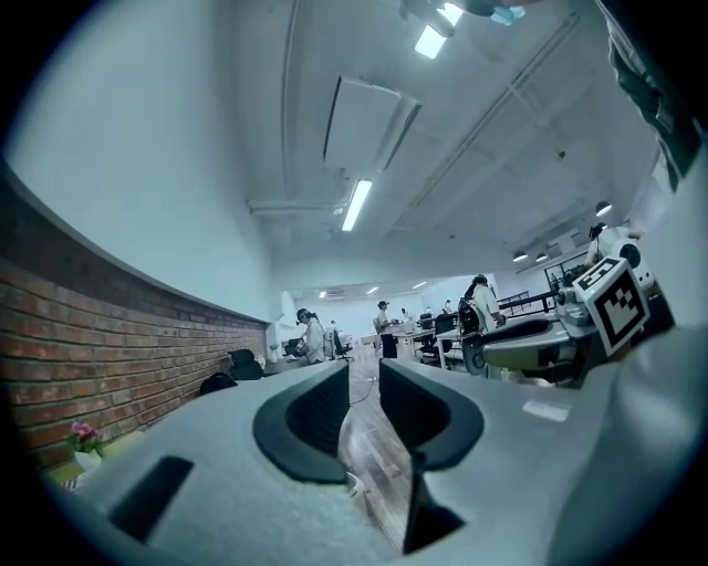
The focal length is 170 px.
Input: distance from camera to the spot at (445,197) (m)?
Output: I'd estimate 3.11 m.
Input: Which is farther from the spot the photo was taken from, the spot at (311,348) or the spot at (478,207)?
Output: Looks like the spot at (478,207).
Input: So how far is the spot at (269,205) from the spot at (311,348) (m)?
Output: That's roughly 1.94 m.
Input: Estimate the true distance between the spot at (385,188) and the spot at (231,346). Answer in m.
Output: Just about 3.20 m.
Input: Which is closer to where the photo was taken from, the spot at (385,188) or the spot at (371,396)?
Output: Pretty sure it's the spot at (371,396).
